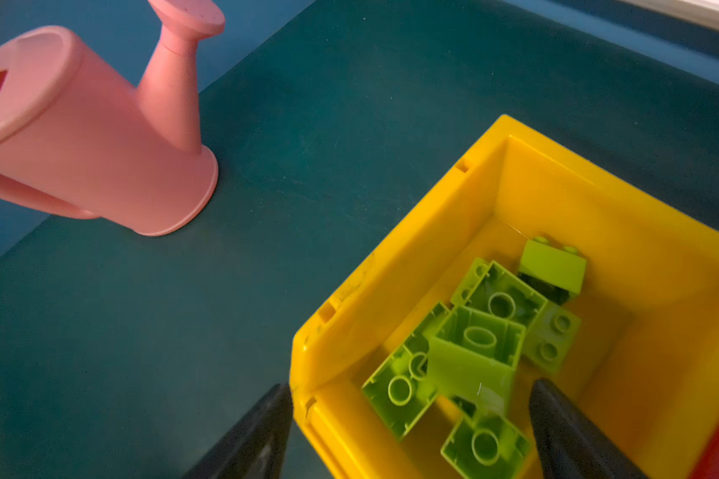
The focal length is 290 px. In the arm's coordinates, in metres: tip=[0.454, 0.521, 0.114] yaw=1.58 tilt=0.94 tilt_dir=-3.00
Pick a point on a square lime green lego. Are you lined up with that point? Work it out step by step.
Square lime green lego: at (487, 448)
Where the gripper would land if lowered straight down: (429, 406)
Error right in the picture: about 0.027 m
Error up in the picture: about -0.016 m
Picture right, in the arm's axes = (cos(yaw), sin(yaw)) = (cos(1.58), sin(1.58)) = (-0.009, 1.000)
Picture up, in the arm's axes = (-sin(yaw), cos(yaw)) = (-1.000, -0.009)
Move = error right * picture right + error up * picture up = 0.027 * (-0.009, 1.000) + (-0.016) * (-1.000, -0.009) = (0.016, 0.027) m
Goal = tip + move = (0.454, 0.521) + (0.016, 0.027) = (0.470, 0.548) m
Length of the move = sqrt(0.016^2 + 0.027^2) = 0.031 m
Lined up (within 0.02 m)? 0.031 >= 0.02, so no
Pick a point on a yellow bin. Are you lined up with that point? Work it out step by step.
Yellow bin: at (677, 304)
Where the gripper would land if lowered straight down: (429, 406)
Error right in the picture: about 0.122 m
Error up in the picture: about 0.042 m
Picture right, in the arm's axes = (cos(yaw), sin(yaw)) = (cos(1.58), sin(1.58)) = (-0.009, 1.000)
Picture up, in the arm's axes = (-sin(yaw), cos(yaw)) = (-1.000, -0.009)
Move = error right * picture right + error up * picture up = 0.122 * (-0.009, 1.000) + 0.042 * (-1.000, -0.009) = (-0.043, 0.122) m
Goal = tip + move = (0.454, 0.521) + (-0.043, 0.122) = (0.411, 0.643) m
Length of the move = sqrt((-0.043)^2 + 0.122^2) = 0.129 m
Lined up (within 0.02 m)? 0.129 >= 0.02, so no
